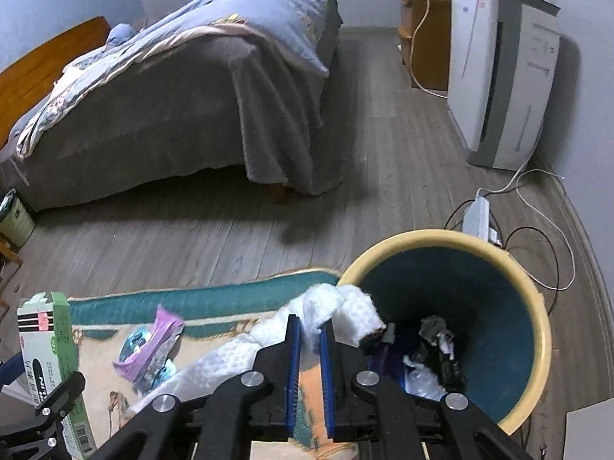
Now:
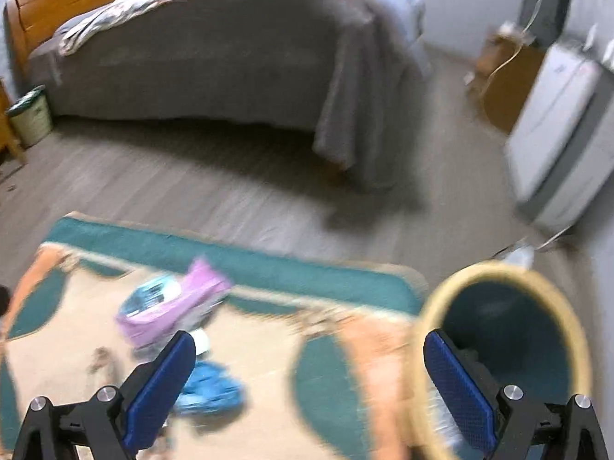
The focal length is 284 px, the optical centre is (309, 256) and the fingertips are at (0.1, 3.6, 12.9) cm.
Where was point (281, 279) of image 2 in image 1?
[220, 304]
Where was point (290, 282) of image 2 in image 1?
[227, 304]
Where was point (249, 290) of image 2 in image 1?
[198, 319]
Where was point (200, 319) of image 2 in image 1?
[168, 351]
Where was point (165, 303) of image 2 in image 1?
[143, 346]
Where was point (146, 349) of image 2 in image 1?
[137, 381]
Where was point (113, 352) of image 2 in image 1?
[120, 391]
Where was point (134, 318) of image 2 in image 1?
[123, 362]
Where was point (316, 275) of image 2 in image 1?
[246, 293]
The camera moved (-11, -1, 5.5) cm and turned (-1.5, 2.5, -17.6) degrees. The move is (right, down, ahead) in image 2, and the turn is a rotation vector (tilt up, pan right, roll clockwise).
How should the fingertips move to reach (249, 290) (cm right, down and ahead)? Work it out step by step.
Same point in image 1: (198, 319)
Lens distortion: too large to triangulate
Depth ≈ 26.9 cm
Right of the camera = (x - centre x) · depth / focal length = (249 - 309) · 26.9 / 284 = -5.7 cm
Down from the camera = (y - centre y) · depth / focal length = (290 - 256) · 26.9 / 284 = 3.2 cm
Offset = (right, down, depth) - fingertips = (-5.7, 3.2, 26.9) - (0.1, 3.6, 12.9) = (-5.8, -0.4, 14.0) cm
Between the fingers? no
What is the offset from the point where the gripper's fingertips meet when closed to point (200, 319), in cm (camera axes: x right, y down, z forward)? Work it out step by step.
Same point in image 1: (168, 351)
Lens distortion: too large to triangulate
Depth ≈ 24.7 cm
Right of the camera ≈ -10.2 cm
Down from the camera ≈ 5.8 cm
Offset = (right, down, depth) - fingertips = (-10.2, 5.8, 24.7) - (0.1, 3.6, 12.9) = (-10.3, 2.2, 11.8) cm
Between the fingers? no
